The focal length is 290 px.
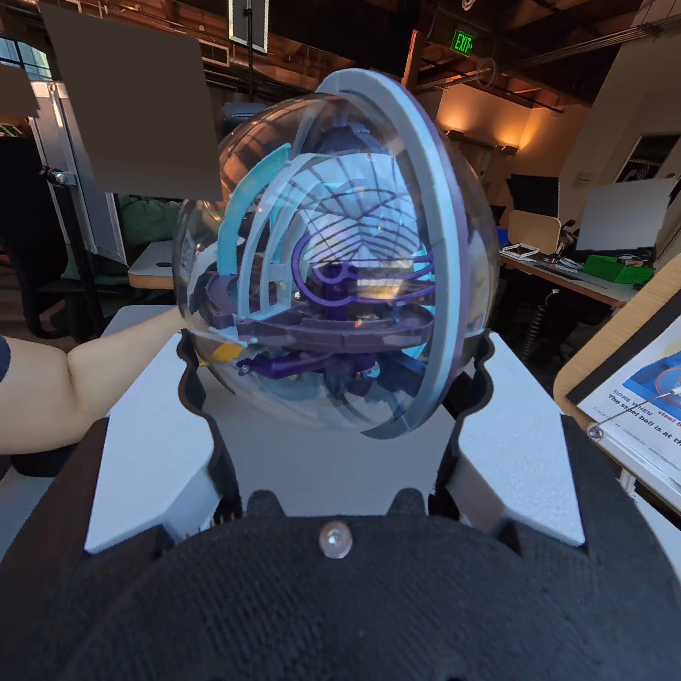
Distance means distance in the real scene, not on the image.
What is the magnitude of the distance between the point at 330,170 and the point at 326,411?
0.09 m

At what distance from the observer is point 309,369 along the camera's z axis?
0.10m

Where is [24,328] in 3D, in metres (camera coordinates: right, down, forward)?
(-1.788, -0.067, 1.615)

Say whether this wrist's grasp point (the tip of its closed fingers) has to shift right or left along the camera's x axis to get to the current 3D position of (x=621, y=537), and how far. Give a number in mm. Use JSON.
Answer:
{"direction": "right", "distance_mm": 54}

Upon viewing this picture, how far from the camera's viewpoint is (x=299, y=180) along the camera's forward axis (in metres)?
0.10

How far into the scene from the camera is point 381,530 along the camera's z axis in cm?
5.1

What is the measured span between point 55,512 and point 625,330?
1.477ft

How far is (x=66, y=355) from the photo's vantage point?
33.3 cm

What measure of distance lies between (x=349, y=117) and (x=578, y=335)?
3215 millimetres

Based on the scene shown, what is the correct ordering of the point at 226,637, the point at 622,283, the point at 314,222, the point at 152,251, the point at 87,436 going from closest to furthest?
1. the point at 226,637
2. the point at 87,436
3. the point at 314,222
4. the point at 152,251
5. the point at 622,283

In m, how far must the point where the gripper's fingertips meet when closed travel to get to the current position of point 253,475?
0.28

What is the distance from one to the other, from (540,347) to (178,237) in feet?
8.42

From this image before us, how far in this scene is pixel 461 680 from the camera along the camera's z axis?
1.45 inches

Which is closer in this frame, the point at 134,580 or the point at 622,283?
the point at 134,580

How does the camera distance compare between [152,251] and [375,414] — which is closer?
[375,414]

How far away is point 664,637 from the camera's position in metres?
0.04

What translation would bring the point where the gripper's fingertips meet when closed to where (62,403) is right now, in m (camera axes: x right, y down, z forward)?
(-0.293, 0.080, 0.149)

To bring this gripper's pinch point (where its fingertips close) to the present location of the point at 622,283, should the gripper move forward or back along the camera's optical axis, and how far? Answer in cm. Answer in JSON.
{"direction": "forward", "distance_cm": 147.6}

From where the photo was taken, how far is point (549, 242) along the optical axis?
176.8cm

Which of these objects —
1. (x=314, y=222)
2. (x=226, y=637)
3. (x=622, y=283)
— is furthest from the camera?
(x=622, y=283)

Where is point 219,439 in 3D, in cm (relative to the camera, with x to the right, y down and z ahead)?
(-3.1, 2.5, 7.3)

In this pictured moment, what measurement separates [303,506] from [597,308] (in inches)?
70.83

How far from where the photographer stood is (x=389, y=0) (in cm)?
383.0

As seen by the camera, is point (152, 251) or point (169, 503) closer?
point (169, 503)

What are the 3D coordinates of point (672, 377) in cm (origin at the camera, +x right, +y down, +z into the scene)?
(31.7, 3.5, 27.3)

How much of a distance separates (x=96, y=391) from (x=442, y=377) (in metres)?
0.39

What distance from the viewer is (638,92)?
3424 mm
